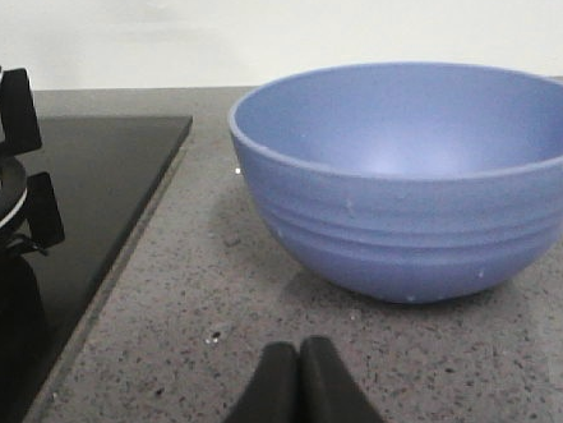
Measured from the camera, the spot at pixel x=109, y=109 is 523 mm away.
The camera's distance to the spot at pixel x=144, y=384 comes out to 222 mm.
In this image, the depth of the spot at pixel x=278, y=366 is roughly 100 mm.
